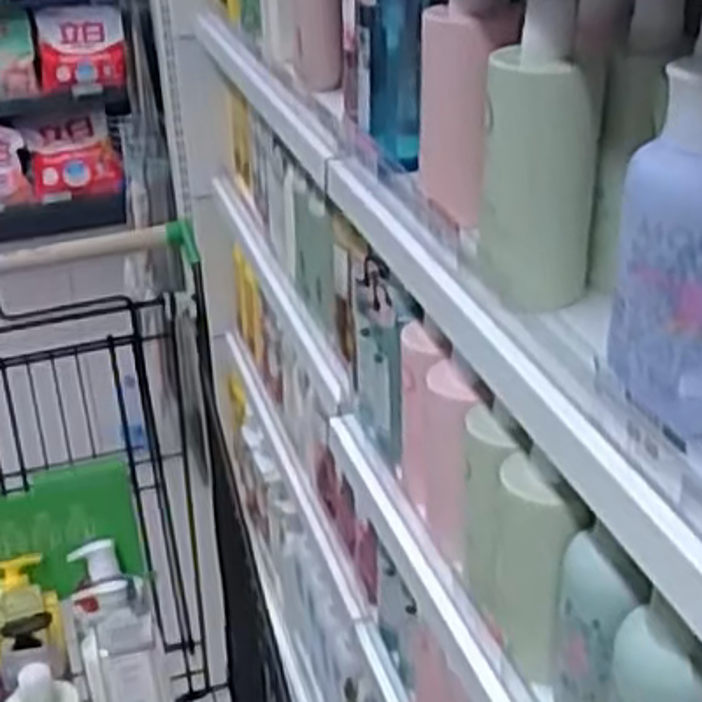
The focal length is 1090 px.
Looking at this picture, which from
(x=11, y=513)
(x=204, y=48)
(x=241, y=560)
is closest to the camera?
(x=11, y=513)

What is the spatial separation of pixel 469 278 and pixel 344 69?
511 millimetres

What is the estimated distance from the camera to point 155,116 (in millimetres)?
2256

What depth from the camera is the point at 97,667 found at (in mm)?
1183

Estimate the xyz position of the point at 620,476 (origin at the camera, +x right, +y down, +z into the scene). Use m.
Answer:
(0.160, 0.075, 0.661)

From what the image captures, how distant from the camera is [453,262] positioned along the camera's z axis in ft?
2.834

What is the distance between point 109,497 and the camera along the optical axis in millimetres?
1244

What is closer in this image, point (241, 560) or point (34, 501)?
point (34, 501)

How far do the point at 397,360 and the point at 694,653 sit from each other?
0.456 metres

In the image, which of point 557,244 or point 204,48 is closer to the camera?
point 557,244

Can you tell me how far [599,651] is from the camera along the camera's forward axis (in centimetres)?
77.3

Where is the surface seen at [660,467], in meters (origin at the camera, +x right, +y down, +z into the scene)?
(0.163, 0.062, 0.589)

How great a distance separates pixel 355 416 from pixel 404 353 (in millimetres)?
201

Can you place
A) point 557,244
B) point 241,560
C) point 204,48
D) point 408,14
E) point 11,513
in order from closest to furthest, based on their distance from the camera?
point 557,244 < point 408,14 < point 11,513 < point 241,560 < point 204,48

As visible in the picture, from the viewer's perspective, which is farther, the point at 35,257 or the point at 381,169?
the point at 35,257

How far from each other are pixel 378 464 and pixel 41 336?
0.401 m

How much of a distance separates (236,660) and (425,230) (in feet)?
2.181

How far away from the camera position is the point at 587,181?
755 mm

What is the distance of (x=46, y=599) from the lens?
120.5cm

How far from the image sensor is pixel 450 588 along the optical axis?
0.966 meters

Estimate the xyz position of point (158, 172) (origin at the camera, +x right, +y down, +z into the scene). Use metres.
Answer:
(-0.361, -0.335, 2.030)

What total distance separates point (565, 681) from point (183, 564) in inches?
25.15

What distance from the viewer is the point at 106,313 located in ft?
3.918
